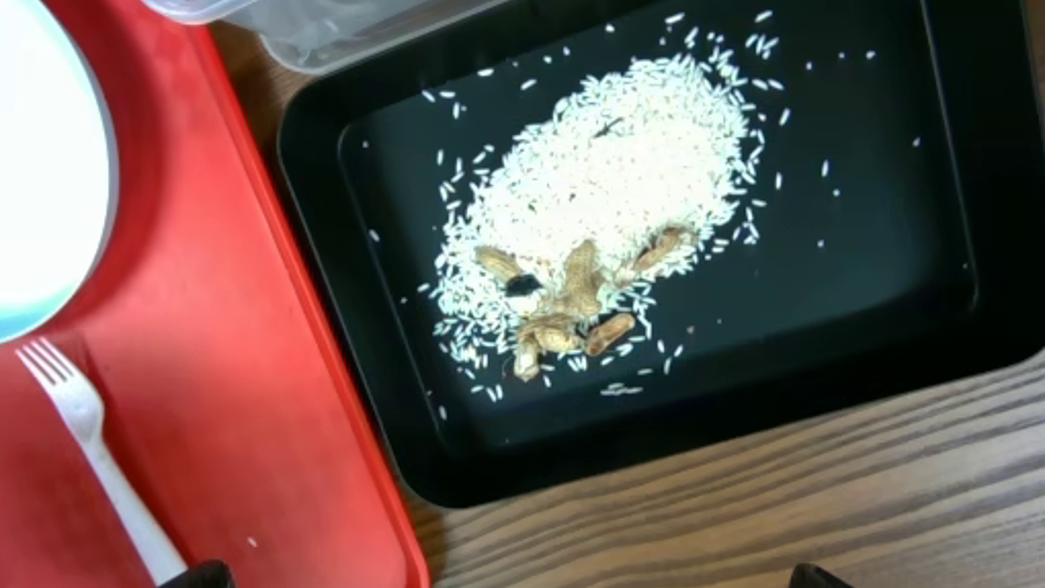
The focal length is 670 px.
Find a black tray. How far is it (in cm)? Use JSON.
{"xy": [902, 230], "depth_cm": 27.8}
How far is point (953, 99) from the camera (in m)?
0.261
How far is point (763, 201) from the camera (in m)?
0.281
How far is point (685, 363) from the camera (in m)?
0.301
